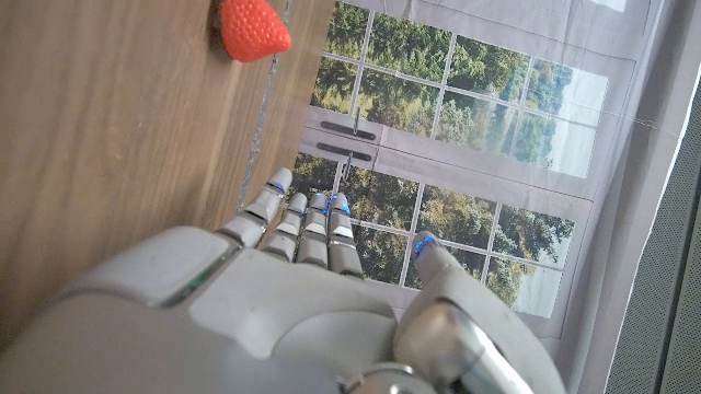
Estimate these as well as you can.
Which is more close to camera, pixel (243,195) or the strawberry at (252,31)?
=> The strawberry at (252,31).
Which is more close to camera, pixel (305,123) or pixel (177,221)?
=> Pixel (177,221).
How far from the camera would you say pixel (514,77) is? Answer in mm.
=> About 579 millimeters.
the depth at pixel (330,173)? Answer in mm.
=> About 554 millimeters.
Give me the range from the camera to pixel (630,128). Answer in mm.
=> About 598 millimeters.
